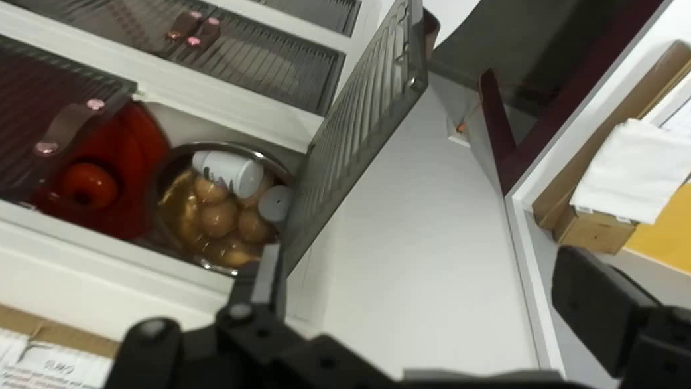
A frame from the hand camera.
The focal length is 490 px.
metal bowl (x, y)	(186, 155)
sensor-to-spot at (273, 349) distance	0.101 m
